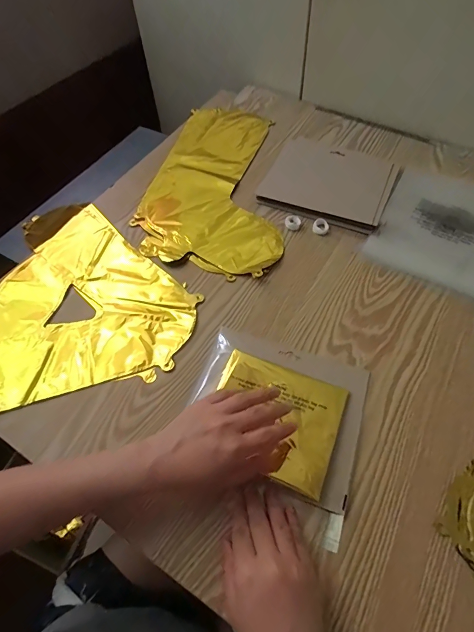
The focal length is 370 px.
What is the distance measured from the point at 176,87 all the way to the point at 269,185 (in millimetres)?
718

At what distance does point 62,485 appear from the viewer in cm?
31.5

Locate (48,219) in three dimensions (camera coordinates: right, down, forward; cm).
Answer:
(-32.0, -16.4, 62.1)

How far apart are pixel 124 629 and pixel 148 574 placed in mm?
80

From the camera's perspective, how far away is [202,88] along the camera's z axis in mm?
1130

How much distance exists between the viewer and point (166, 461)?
322mm

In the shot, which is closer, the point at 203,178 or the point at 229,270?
the point at 229,270

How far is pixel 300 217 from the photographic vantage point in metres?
0.593

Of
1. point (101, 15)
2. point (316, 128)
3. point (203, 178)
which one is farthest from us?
point (101, 15)

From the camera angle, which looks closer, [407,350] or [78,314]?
[407,350]

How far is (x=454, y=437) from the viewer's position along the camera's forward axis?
0.398m

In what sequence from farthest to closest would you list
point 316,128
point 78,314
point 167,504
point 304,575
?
point 316,128 > point 78,314 > point 167,504 > point 304,575

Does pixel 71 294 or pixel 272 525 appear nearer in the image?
pixel 272 525

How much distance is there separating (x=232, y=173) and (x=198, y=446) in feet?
1.666

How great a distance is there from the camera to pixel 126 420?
16.38 inches

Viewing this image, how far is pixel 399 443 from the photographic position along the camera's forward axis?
1.296 feet

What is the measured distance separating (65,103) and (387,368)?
0.951 m

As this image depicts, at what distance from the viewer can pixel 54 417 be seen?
0.426 metres

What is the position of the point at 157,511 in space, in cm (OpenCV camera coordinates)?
(-7.9, 19.5, 36.6)

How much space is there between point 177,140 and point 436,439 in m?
0.662

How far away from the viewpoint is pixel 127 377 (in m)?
0.449

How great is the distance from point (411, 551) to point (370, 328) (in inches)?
9.67

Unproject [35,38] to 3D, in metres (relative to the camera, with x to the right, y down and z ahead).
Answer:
(-0.527, -0.726, 0.954)
